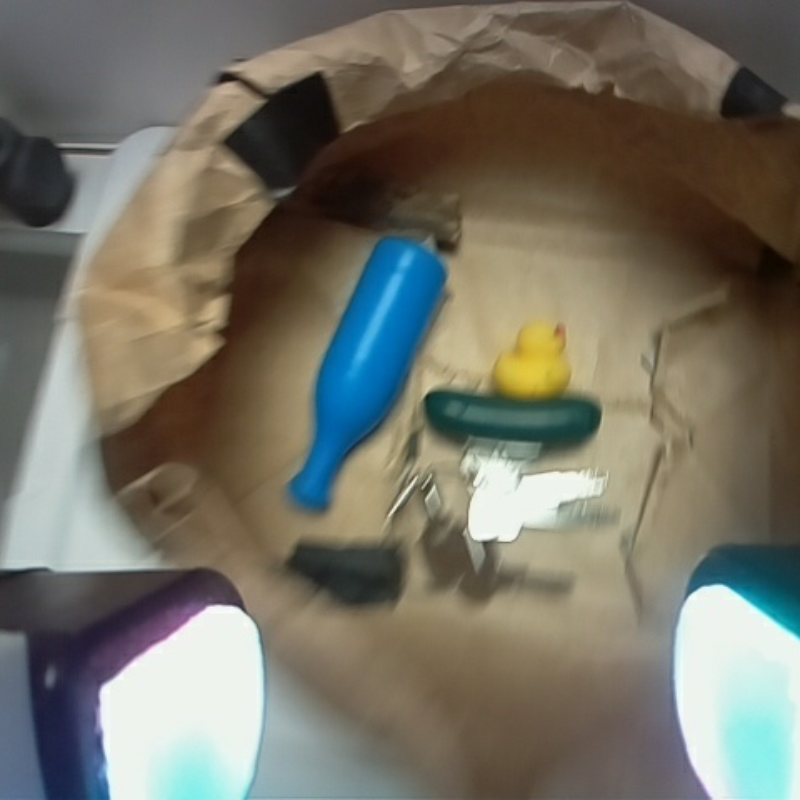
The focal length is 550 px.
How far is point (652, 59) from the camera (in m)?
0.163
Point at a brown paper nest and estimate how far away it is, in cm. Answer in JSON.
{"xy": [154, 284], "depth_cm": 15.4}
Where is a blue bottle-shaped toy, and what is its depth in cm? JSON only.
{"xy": [362, 364], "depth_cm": 21.3}
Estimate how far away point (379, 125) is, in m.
0.214
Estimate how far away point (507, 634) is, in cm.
22.1
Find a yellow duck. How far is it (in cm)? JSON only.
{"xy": [532, 360], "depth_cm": 22.3}
